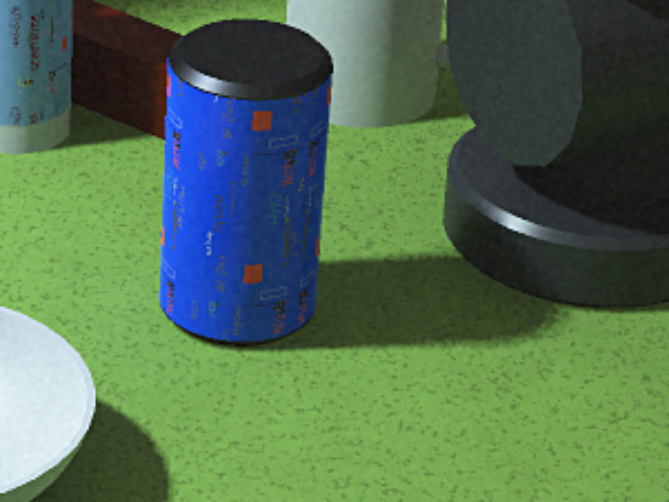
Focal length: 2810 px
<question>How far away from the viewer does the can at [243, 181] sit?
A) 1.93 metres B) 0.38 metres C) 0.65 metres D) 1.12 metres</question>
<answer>D)</answer>
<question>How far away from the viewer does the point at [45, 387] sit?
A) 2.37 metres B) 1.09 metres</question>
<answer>B)</answer>
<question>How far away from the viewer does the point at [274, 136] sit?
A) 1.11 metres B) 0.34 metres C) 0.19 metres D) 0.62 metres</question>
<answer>A)</answer>
